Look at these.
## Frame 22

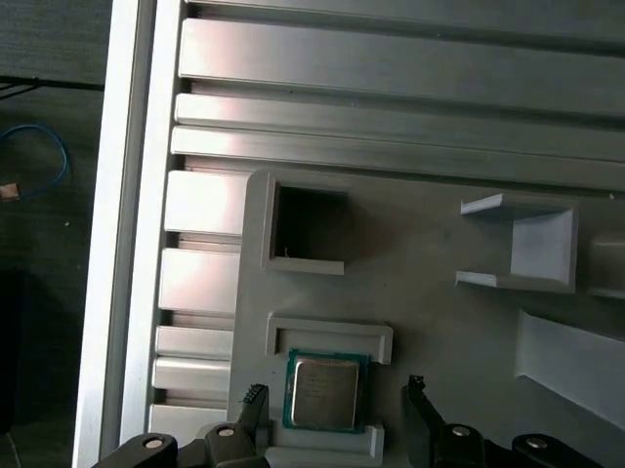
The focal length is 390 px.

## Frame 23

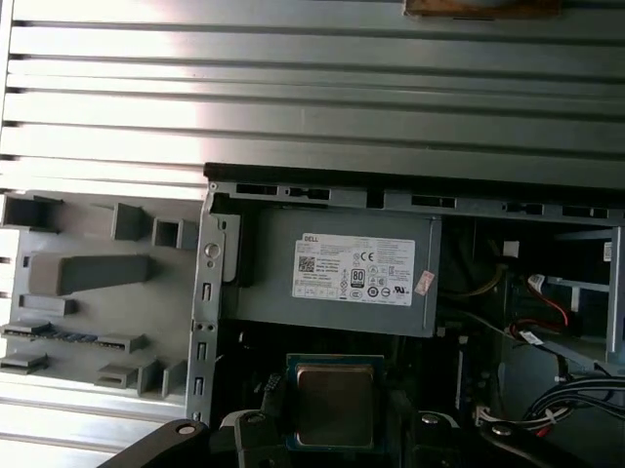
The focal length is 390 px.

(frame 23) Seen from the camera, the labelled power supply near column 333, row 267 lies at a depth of 10.1 inches.
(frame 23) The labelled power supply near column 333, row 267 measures 3.1 inches across.
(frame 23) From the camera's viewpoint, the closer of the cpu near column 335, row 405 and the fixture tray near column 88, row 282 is the cpu.
